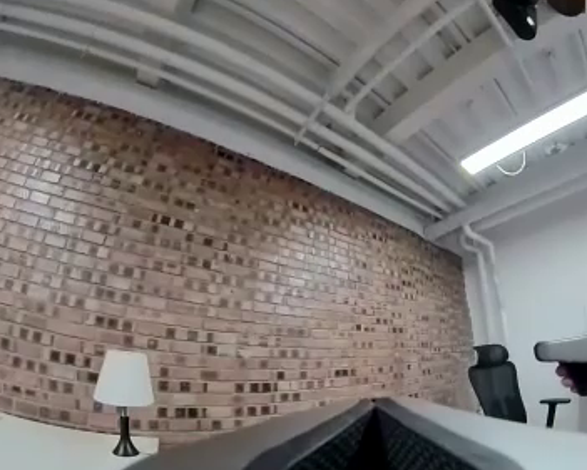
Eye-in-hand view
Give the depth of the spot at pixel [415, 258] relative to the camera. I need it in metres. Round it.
2.16 metres
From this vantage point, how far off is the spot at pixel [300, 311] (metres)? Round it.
1.42 metres
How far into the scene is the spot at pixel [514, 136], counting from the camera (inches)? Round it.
45 inches
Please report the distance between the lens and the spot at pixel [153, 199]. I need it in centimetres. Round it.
128 centimetres
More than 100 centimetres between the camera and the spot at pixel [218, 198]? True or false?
true
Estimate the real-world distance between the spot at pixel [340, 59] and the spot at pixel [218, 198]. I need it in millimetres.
1181 millimetres
